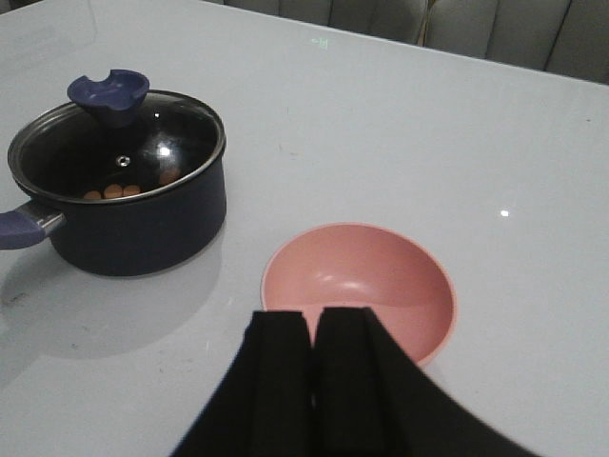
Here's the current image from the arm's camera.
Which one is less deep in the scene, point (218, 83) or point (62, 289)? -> point (62, 289)
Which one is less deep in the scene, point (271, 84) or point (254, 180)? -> point (254, 180)
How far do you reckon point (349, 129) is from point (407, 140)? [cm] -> 7
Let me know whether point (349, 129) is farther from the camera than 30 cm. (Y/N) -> Y
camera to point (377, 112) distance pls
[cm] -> 64
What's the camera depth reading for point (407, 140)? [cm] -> 59
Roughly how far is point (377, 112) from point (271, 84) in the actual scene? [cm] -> 17
